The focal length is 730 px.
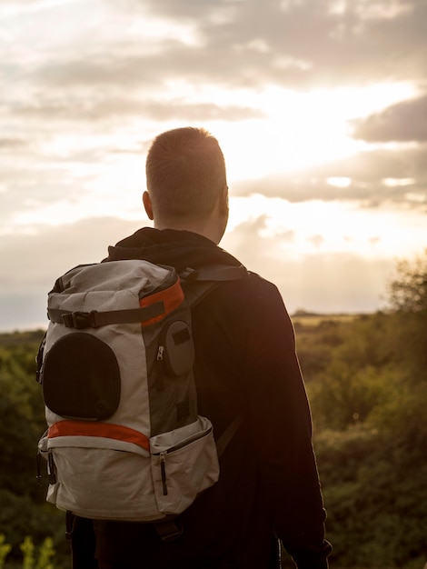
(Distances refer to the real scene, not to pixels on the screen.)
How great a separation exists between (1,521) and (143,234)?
26424 mm

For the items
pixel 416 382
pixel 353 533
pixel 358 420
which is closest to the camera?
pixel 353 533

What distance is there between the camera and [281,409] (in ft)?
7.27

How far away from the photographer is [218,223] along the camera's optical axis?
7.95ft

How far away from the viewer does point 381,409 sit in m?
35.5

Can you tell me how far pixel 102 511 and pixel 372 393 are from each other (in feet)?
135

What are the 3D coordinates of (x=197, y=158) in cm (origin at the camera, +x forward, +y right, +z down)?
(233, -5, -40)

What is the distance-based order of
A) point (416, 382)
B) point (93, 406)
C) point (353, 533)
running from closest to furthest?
point (93, 406)
point (353, 533)
point (416, 382)

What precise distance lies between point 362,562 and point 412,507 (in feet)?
12.5

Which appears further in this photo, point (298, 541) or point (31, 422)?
point (31, 422)

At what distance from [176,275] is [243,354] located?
1.06 ft

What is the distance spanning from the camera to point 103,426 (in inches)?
84.2

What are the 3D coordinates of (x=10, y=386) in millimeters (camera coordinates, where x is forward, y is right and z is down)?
(35219, -9828, 4947)

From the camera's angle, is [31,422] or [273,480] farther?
[31,422]

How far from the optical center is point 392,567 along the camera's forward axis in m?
22.3

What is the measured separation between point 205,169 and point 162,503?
1033mm

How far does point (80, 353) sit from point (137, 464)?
0.37m

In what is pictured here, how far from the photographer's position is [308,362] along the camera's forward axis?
200 ft

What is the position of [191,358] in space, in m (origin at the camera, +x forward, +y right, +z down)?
(2.16, -0.07, 0.22)

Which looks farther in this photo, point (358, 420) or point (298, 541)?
point (358, 420)

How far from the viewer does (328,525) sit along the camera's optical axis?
87.6 feet

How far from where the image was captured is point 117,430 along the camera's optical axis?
212cm

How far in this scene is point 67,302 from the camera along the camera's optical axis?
2232 mm
